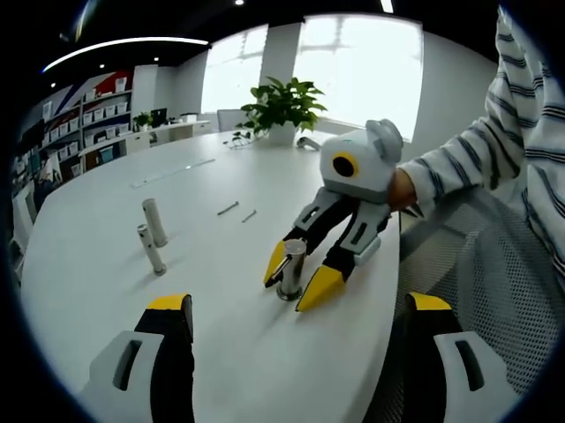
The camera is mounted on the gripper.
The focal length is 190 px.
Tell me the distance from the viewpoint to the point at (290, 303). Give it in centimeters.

17.3 centimeters.

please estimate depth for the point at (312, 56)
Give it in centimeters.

Somewhere near 195.8 centimeters.

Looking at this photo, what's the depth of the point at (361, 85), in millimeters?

It's about 1874 millimeters away.

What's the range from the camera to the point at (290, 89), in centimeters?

Close to 78.2 centimeters.

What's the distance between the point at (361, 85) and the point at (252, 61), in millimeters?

Around 2044 millimeters.

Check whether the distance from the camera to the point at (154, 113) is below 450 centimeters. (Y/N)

Y.

